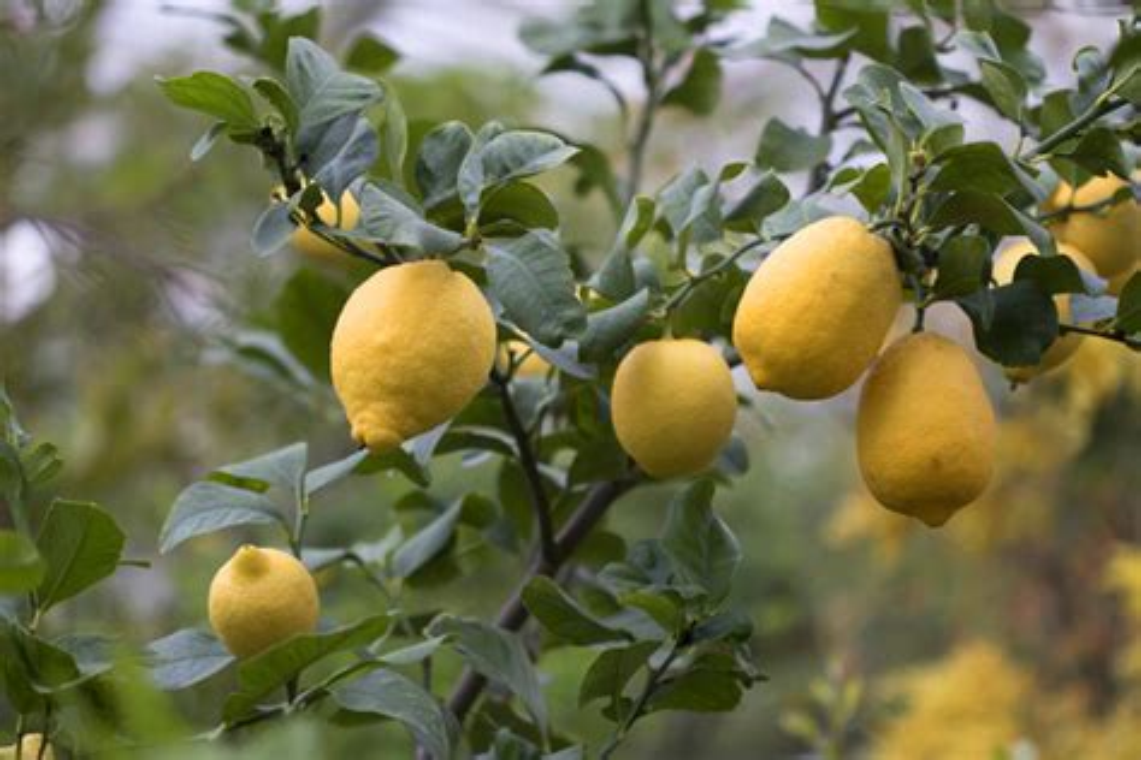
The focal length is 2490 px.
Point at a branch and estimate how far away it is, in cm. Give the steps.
Location: (540, 568)
Endpoints: (451, 710), (622, 479)
Size in pixels = √((622 − 451)² + (710 − 479)²) = 287 px
True size ≈ 15.9 cm
Distance from the camera = focal length × true size / size in pixels = 2490 × 15.9 / 287 = 137.9 cm
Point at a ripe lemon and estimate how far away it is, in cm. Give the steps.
Location: (925, 429)
Endpoints: (920, 333), (930, 525)
Size in pixels = √((930 − 920)² + (525 − 333)²) = 192 px
True size ≈ 8.7 cm
Distance from the camera = focal length × true size / size in pixels = 2490 × 8.7 / 192 = 112.8 cm
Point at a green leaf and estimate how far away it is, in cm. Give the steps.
Location: (297, 660)
Endpoints: (222, 710), (386, 616)
Size in pixels = √((386 − 222)² + (710 − 616)²) = 189 px
True size ≈ 8.2 cm
Distance from the camera = focal length × true size / size in pixels = 2490 × 8.2 / 189 = 108.0 cm
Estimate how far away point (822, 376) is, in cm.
110.2
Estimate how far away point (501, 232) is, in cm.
111.8
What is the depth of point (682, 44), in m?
1.540
